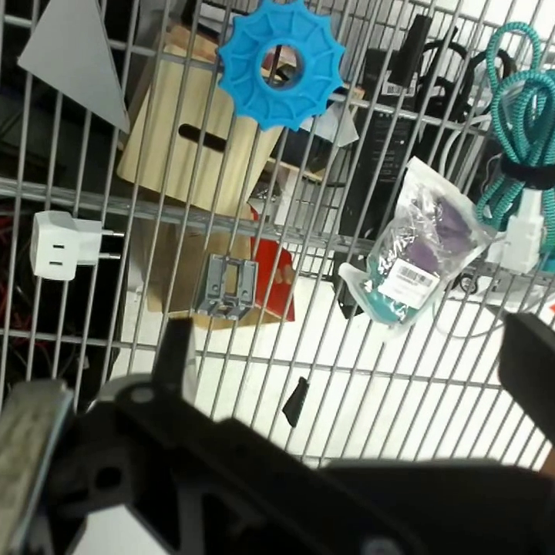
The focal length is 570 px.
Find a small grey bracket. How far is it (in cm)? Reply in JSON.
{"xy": [227, 286], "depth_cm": 45.9}
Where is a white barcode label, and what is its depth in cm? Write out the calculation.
Pixel: (410, 283)
Opposite edges: (400, 302), (417, 267)
Apparent size = √((417 − 400)² + (302 − 267)²) = 39 px
Physical size ≈ 3.3 cm
Distance from the camera = focal length × physical size ÷ apparent size = 570 × 3.3 ÷ 39 = 48.2 cm
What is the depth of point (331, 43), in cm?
36.3
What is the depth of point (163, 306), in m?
0.519
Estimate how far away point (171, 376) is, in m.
0.125
